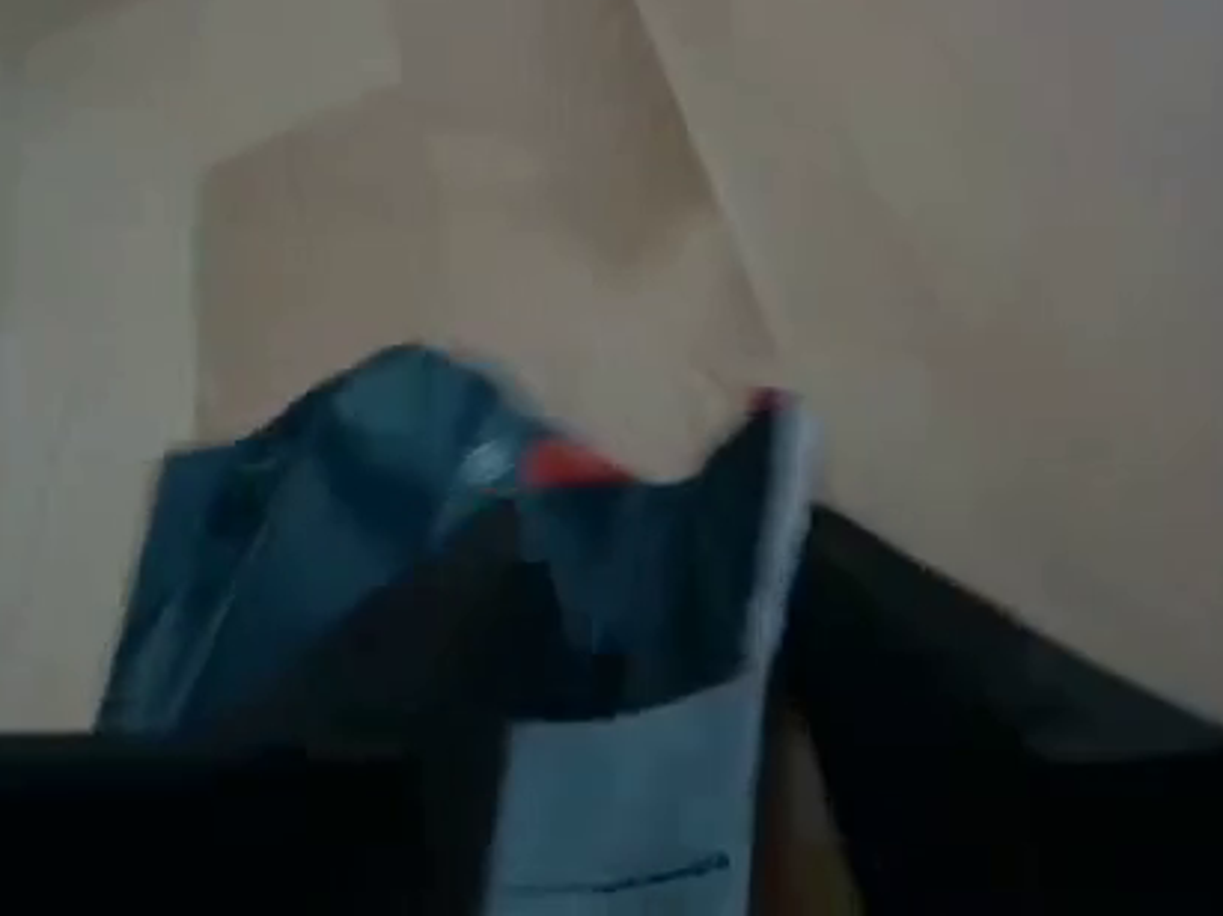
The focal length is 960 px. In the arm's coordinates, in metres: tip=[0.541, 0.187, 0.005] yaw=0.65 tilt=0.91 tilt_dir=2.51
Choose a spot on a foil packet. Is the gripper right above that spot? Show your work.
Foil packet: pixel (331, 507)
Going straight down, the gripper lands at: (657, 546)
Offset right in the picture ≈ -0.036 m
Offset up in the picture ≈ 0.005 m
Picture right, in the arm's axes = (cos(yaw), sin(yaw)) = (cos(0.65), sin(0.65)) = (0.796, 0.605)
Picture up, in the arm's axes = (-sin(yaw), cos(yaw)) = (-0.605, 0.796)
Move = offset right × picture right + offset up × picture up = -0.036 × (0.796, 0.605) + 0.005 × (-0.605, 0.796) = (-0.032, -0.018) m
Goal = tip + move = (0.541, 0.187) + (-0.032, -0.018) = (0.509, 0.169) m
Length of the move = √((-0.032)² + (-0.018)²) = 0.037 m
Lined up (within 0.02 m)? 0.037 ≥ 0.02, so no
